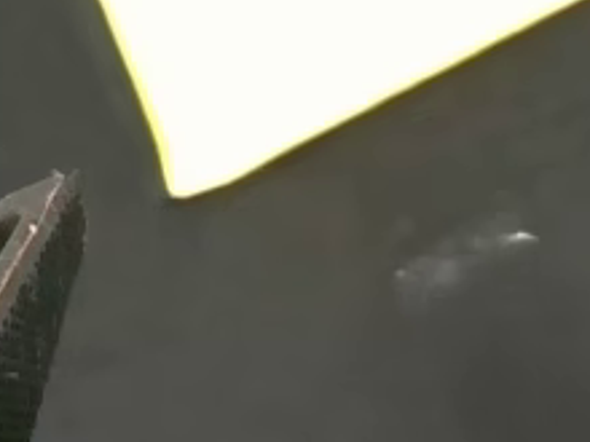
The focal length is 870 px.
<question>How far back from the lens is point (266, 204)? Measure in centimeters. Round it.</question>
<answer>Roughly 38cm</answer>
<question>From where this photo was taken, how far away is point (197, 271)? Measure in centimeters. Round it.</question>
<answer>Roughly 38cm</answer>
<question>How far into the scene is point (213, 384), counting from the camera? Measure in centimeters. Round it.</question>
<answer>Roughly 37cm</answer>
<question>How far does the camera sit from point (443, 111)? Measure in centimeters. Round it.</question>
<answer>Roughly 38cm</answer>
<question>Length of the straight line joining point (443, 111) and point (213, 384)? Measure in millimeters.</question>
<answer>Roughly 155mm</answer>
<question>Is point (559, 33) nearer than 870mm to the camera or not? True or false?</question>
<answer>True</answer>
